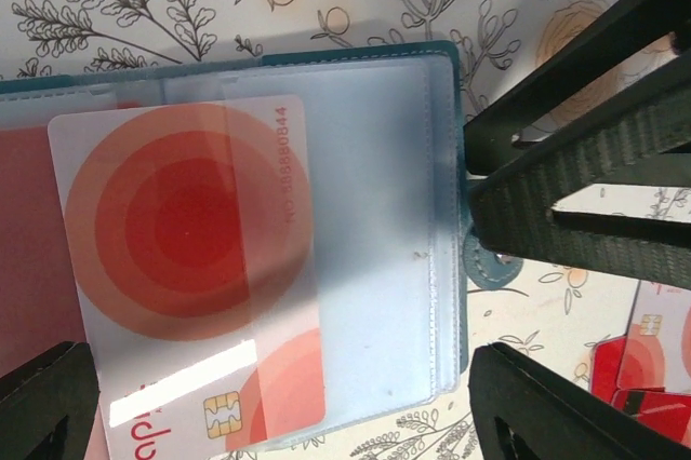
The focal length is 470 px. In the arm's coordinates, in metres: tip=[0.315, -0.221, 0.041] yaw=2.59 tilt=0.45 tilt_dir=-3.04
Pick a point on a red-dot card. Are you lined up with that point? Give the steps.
Red-dot card: at (185, 255)
Spot straight below the gripper: (257, 330)
Gap right in the image ≈ -0.016 m
Gap up in the image ≈ 0.021 m
Image right, in the arm's axes = (cos(yaw), sin(yaw)) = (cos(2.59), sin(2.59)) = (-0.852, 0.524)
Image up, in the arm's axes = (-sin(yaw), cos(yaw)) = (-0.524, -0.852)
Move = gap right · image right + gap up · image up = -0.016 · (-0.852, 0.524) + 0.021 · (-0.524, -0.852) = (0.003, -0.026) m
Target = tip + move = (0.315, -0.221) + (0.003, -0.026) = (0.318, -0.247) m
Length of the move = √(0.003² + (-0.026)²) = 0.026 m
Lined up (within 0.02 m)? 0.026 ≥ 0.02, so no
